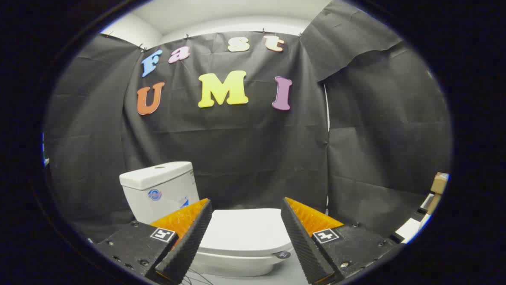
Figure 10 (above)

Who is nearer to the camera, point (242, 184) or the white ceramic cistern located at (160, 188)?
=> white ceramic cistern located at (160, 188)
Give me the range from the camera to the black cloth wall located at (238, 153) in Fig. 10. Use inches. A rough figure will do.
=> 42
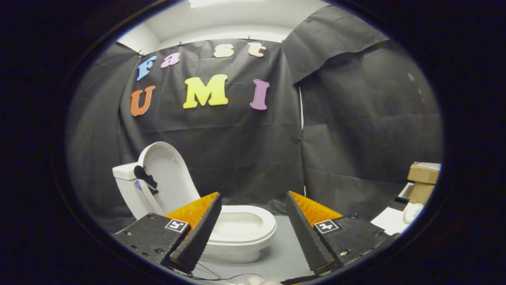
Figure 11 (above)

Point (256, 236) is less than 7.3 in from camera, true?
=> No
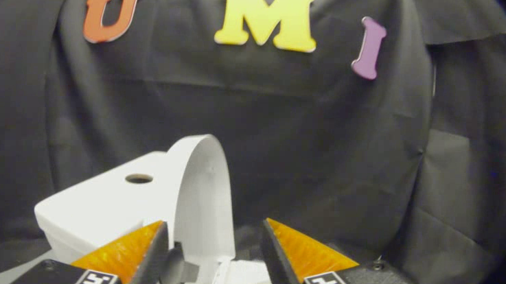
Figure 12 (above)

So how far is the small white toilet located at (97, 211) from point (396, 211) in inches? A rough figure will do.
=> 47
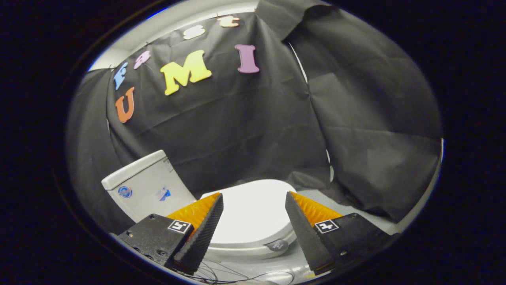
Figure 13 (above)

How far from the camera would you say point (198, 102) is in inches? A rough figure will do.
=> 32
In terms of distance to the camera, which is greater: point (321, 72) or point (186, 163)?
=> point (186, 163)
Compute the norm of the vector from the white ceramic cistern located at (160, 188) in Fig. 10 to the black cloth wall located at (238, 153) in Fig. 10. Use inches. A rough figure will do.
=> 29
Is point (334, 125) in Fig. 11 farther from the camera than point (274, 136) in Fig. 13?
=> No
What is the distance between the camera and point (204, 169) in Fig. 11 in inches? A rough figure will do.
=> 41
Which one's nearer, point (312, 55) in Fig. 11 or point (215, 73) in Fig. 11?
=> point (312, 55) in Fig. 11
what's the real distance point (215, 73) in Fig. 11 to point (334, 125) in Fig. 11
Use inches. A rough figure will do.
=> 42
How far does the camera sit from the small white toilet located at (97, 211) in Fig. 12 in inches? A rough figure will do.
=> 8
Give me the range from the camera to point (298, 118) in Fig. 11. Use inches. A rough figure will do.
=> 40
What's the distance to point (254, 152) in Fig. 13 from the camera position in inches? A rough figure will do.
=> 40
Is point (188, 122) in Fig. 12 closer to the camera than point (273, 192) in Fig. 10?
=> Yes
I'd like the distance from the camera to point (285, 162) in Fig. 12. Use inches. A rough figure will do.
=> 38
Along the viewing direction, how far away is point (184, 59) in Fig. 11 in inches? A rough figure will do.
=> 33
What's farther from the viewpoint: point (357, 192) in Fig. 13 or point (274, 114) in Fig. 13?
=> point (274, 114) in Fig. 13
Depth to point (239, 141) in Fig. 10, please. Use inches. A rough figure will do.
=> 42
